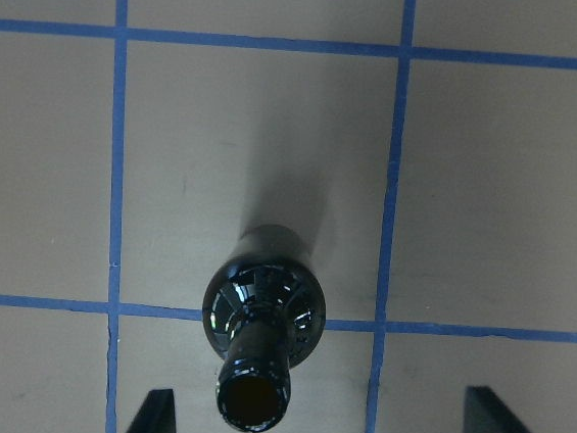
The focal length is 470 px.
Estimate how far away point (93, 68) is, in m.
0.40
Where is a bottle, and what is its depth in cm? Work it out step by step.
Position in the image: (263, 298)
Edge pixels: (203, 301), (311, 351)
Size in pixels = sqrt((311 - 203)^2 + (351 - 301)^2) = 119 px
Actual size ≈ 6.6 cm
Distance from the camera = focal length * actual size / size in pixels = 470 * 6.6 / 119 = 26.1 cm
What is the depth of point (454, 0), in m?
0.39
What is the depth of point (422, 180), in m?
0.41
